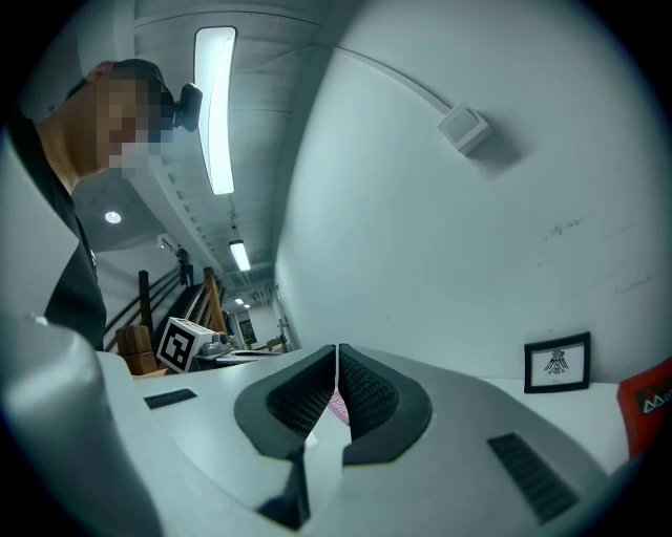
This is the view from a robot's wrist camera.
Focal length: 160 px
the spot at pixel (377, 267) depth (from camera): 60 cm
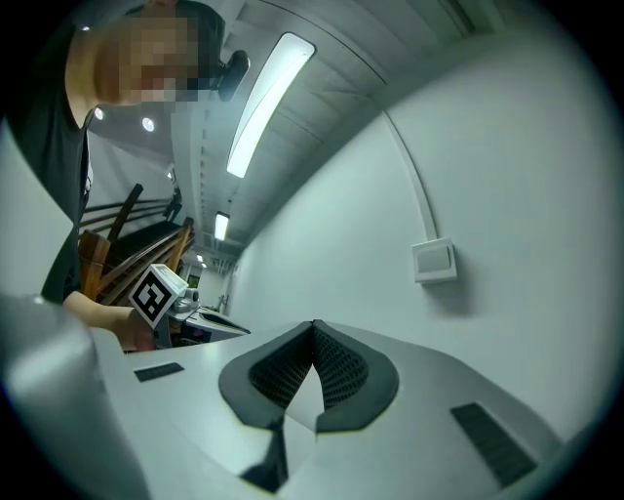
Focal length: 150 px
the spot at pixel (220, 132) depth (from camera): 111 cm
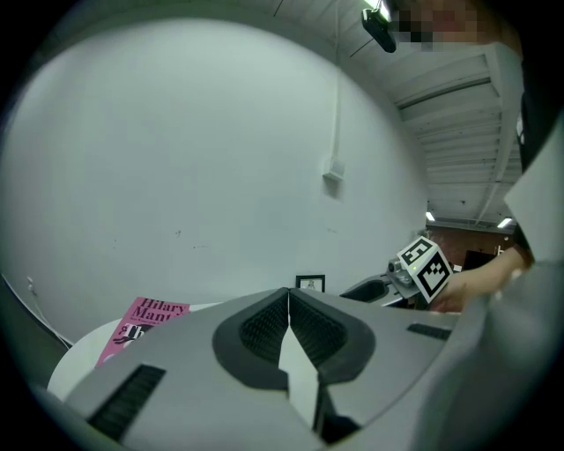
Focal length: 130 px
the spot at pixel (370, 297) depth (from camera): 23 cm
